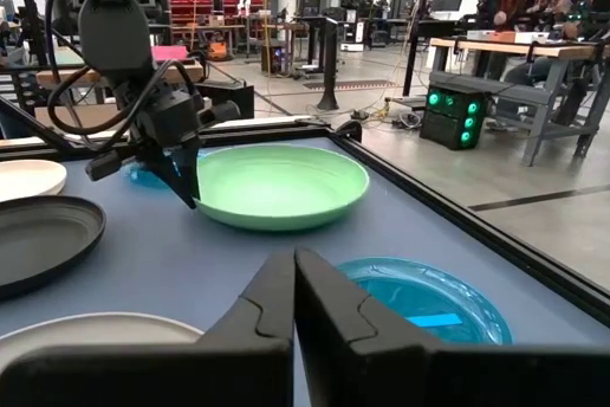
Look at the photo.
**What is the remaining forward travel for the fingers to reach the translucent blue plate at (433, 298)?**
201mm

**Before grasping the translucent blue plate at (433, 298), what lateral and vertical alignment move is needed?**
Right 155mm, down 144mm

